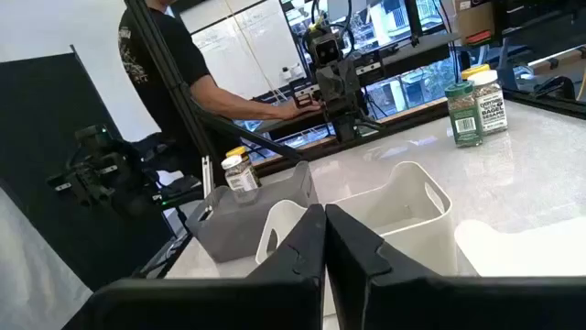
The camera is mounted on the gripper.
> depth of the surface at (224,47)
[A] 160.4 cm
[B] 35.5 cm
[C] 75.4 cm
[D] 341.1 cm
[D]
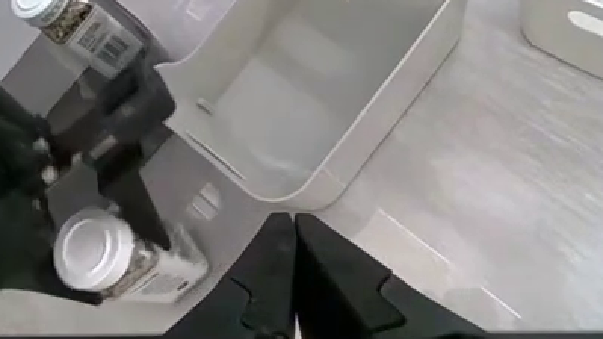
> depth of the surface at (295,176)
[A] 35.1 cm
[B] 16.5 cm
[A]
